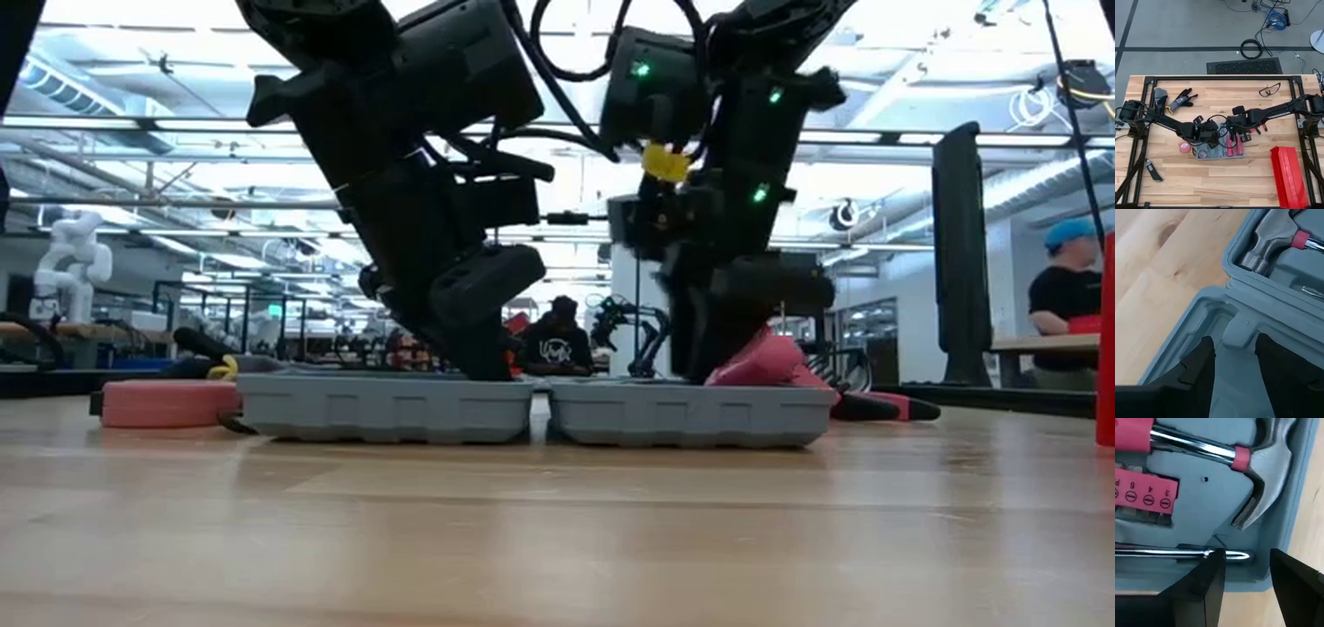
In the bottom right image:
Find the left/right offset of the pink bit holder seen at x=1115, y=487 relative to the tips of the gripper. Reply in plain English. Centering the tool tip on the pink bit holder seen at x=1115, y=487 calls for a sideways translation of 6.6 centimeters to the left.
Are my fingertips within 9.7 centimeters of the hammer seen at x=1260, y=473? Yes
